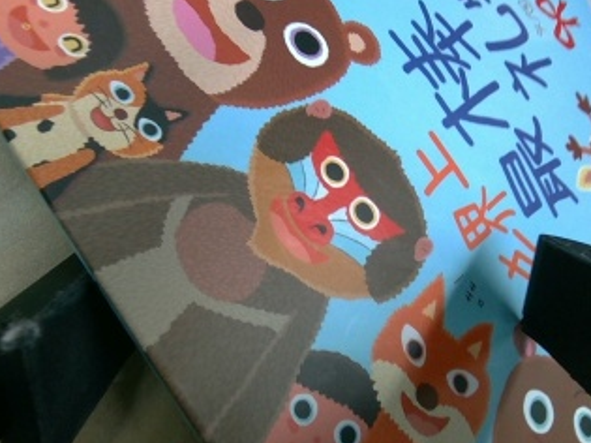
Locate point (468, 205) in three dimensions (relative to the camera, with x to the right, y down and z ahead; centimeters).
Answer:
(4.0, -0.4, 9.3)

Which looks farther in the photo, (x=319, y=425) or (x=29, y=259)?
(x=29, y=259)

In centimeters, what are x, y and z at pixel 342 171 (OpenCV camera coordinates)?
(0.9, -1.0, 8.2)

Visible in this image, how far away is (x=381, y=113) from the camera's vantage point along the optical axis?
0.297 ft

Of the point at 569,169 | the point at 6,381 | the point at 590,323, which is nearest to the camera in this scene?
the point at 6,381

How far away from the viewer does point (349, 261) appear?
77 millimetres

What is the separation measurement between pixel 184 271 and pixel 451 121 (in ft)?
0.24

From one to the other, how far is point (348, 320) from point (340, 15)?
69mm

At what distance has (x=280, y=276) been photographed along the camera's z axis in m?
0.07

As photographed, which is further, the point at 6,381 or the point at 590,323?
the point at 590,323

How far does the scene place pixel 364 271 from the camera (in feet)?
0.26

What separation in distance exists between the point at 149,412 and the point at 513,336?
0.08 meters

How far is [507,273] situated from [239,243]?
0.206 ft

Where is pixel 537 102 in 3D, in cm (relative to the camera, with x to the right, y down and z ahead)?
(7.1, -3.5, 11.8)

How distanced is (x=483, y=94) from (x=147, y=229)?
9.1 cm

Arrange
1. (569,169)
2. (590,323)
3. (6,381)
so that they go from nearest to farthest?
1. (6,381)
2. (590,323)
3. (569,169)

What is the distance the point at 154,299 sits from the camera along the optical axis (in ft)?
0.20

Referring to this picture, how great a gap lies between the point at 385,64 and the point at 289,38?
0.079 feet

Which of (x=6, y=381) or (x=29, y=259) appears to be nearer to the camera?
(x=6, y=381)

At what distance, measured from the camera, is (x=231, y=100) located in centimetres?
7.7

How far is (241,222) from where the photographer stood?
7.1 centimetres

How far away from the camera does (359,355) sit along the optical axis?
0.07m

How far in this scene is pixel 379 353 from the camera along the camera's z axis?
0.07 meters
